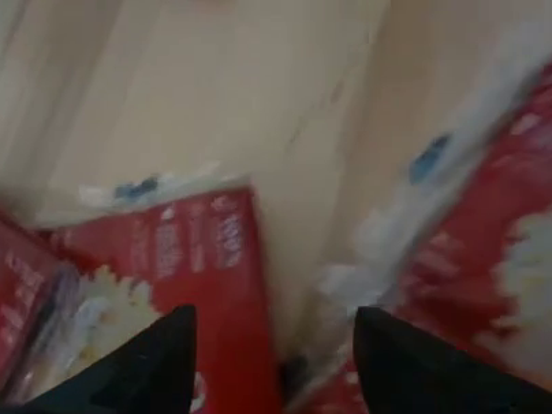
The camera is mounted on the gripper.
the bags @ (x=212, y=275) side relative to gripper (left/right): Left
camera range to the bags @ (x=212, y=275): 138 millimeters
